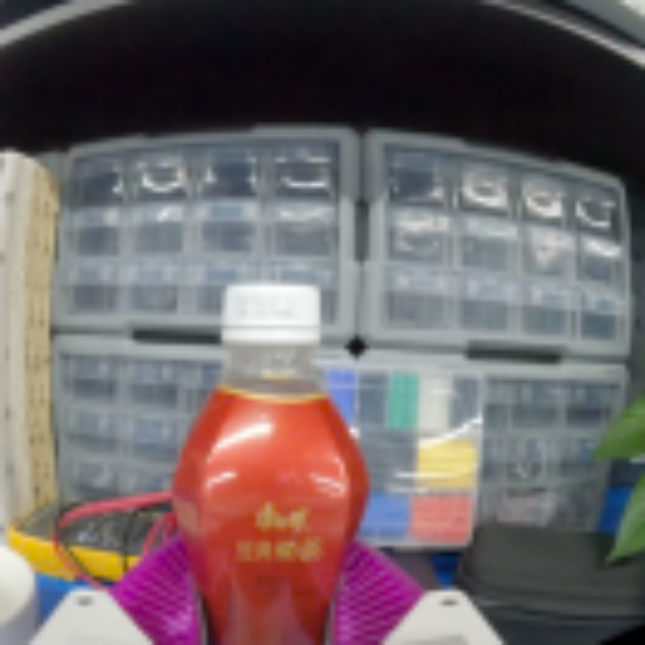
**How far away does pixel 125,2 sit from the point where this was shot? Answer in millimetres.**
It's about 213 millimetres away.

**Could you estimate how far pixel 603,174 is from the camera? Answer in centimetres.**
Its depth is about 34.0 centimetres.

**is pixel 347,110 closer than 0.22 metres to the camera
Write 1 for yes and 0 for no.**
0

